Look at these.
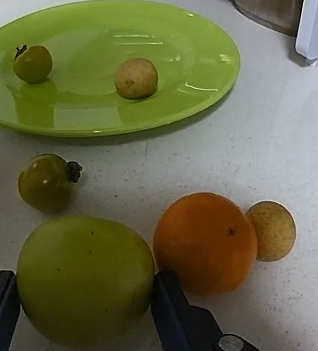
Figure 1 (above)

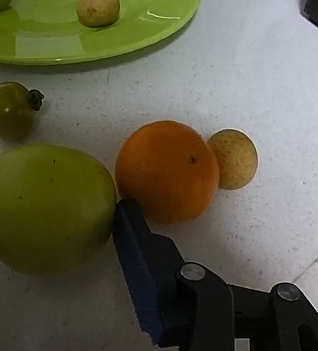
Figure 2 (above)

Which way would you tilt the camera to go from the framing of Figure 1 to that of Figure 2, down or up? down
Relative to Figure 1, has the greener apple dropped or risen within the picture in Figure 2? risen
